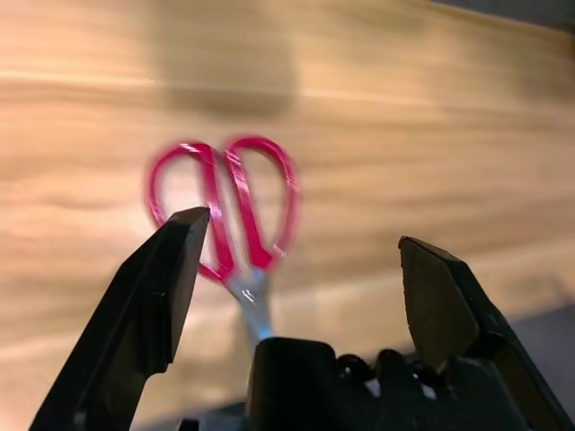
point x=128, y=144 camera distance:
0.203 m
viewer distance to point x=348, y=53:
0.263 m
point x=371, y=149 distance from viewpoint:
0.250 m
extra depth of point x=541, y=229 over point x=471, y=290:
0.194 m
estimated depth of point x=300, y=21:
0.256 m
point x=510, y=361 z distance from camera:
0.073 m
real distance point x=300, y=21 to point x=471, y=290:
0.236 m
point x=541, y=229 to point x=510, y=361 dist:
0.264 m
